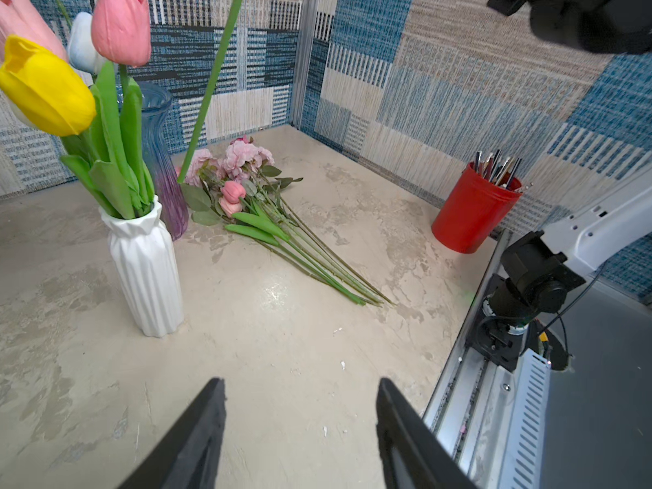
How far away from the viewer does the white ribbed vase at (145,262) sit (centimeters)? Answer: 26.1 cm
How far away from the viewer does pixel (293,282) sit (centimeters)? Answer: 46.5 cm
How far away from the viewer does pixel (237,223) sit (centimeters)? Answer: 53.0 cm
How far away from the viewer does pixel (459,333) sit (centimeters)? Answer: 47.5 cm
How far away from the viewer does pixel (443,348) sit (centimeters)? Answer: 44.5 cm
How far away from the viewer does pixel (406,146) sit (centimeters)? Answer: 80.2 cm
